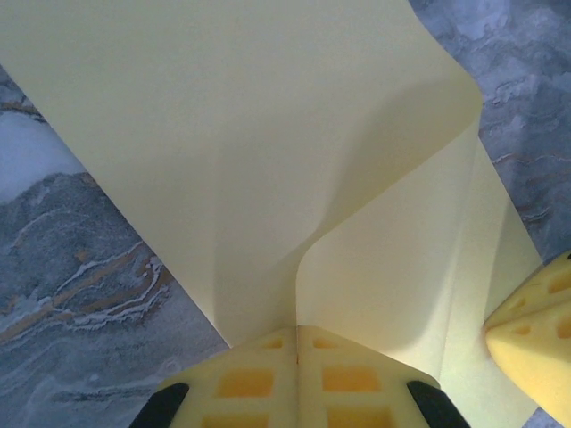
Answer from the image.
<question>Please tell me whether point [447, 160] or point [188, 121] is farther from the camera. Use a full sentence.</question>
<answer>Of the two, point [447, 160] and point [188, 121], the farther is point [447, 160].</answer>
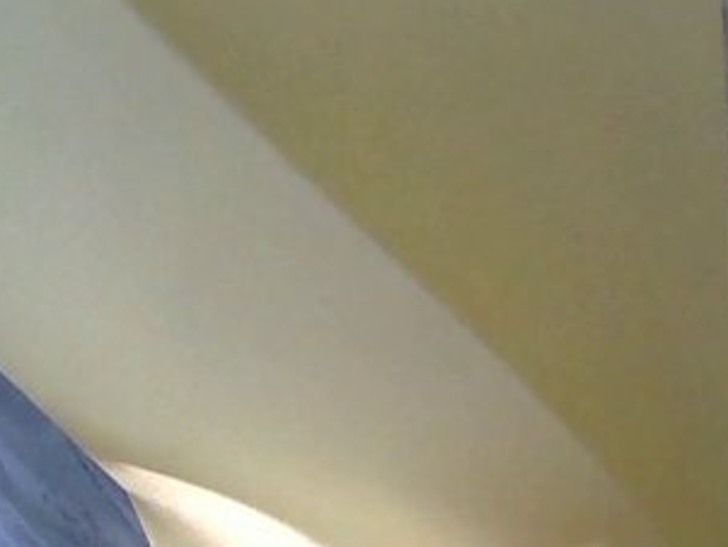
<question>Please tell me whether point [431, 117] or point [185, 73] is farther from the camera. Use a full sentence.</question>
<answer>Of the two, point [431, 117] and point [185, 73], the farther is point [185, 73].</answer>
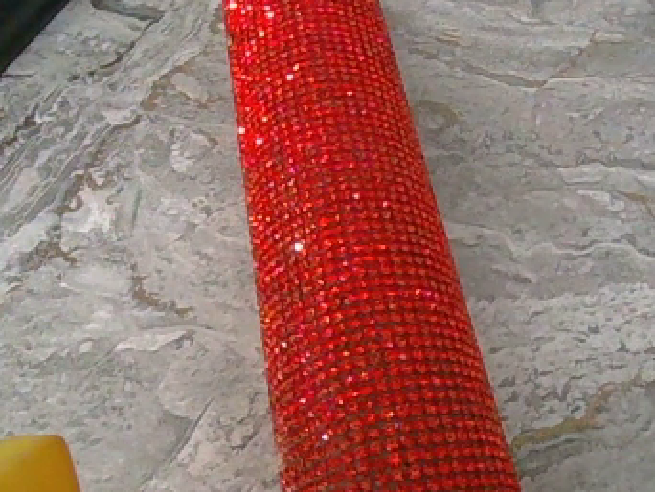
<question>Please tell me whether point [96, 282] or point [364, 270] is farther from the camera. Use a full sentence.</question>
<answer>Of the two, point [96, 282] and point [364, 270], the farther is point [96, 282].</answer>
